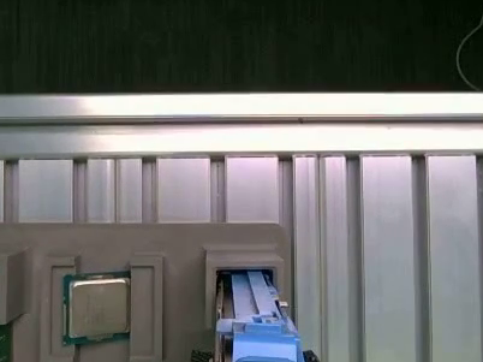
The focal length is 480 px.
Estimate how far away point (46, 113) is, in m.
0.272
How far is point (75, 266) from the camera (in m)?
0.255
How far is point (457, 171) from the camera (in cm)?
28.3
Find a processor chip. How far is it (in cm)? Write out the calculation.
Location: (95, 298)
Edges: (96, 274), (96, 340)
Size in the image = 340 - 274 = 66 px
True size ~ 3.5 cm
Distance = focal length * true size / size in the image = 480 * 3.5 / 66 = 25.5 cm
